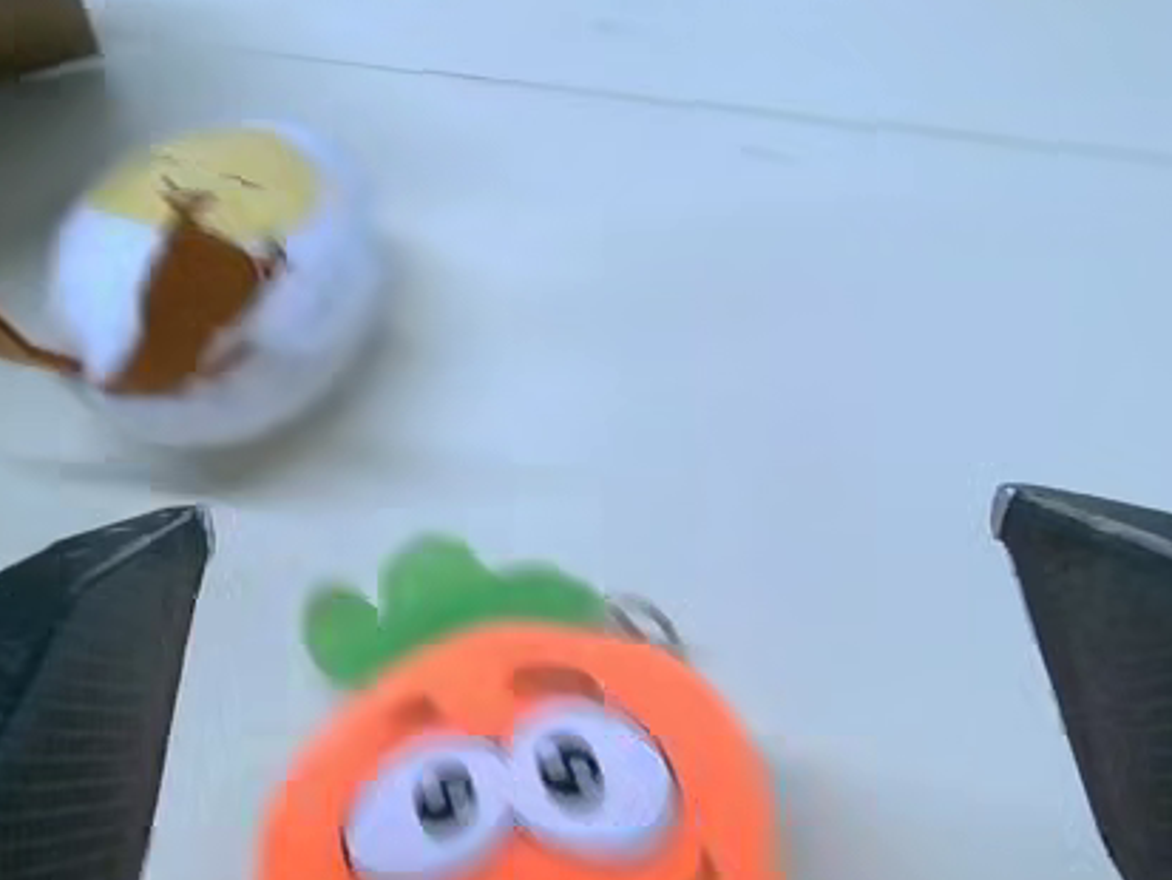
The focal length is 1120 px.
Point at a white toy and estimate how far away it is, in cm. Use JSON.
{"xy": [214, 288], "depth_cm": 19.7}
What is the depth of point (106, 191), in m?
0.212
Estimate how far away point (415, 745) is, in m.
0.132
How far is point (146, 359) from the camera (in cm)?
19.4
